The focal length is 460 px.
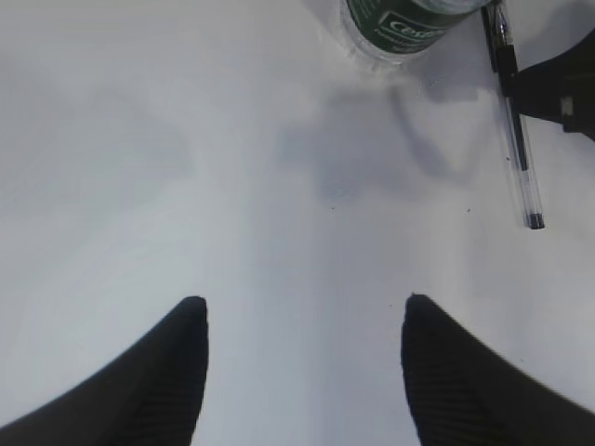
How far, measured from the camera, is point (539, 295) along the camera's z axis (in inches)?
11.32

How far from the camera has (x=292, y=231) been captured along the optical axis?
0.27 metres

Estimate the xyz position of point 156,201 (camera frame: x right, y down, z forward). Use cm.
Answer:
(-7.9, -0.4, 25.8)

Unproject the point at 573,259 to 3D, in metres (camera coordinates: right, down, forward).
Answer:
(0.173, 0.033, 0.289)

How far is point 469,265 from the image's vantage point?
0.28m

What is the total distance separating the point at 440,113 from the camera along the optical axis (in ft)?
0.91

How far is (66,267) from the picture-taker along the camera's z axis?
0.25 metres

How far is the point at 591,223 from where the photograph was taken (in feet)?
0.95

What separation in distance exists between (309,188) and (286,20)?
97mm

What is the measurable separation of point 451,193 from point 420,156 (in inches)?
1.17

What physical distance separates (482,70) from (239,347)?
220 millimetres

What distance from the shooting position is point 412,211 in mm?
276

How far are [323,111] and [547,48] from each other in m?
0.14

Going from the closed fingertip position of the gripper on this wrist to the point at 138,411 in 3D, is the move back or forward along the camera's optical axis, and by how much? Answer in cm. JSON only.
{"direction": "back", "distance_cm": 4.9}

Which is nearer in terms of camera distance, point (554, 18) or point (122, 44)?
point (122, 44)

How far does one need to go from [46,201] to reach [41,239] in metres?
0.02

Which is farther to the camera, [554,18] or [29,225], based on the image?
[554,18]

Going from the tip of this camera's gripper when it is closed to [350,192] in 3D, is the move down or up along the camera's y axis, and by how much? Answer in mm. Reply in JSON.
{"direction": "up", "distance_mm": 41}

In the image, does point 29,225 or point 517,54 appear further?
point 517,54

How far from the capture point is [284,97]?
0.27 m

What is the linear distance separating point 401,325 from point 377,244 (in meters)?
0.05

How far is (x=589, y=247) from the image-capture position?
29.1cm

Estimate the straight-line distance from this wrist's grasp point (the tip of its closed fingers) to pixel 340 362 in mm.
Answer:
166

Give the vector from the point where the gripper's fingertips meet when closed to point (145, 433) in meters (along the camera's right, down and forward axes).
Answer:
(-0.027, 0.005, -0.045)

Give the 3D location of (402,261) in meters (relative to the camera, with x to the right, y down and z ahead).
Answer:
(0.063, 0.033, 0.276)
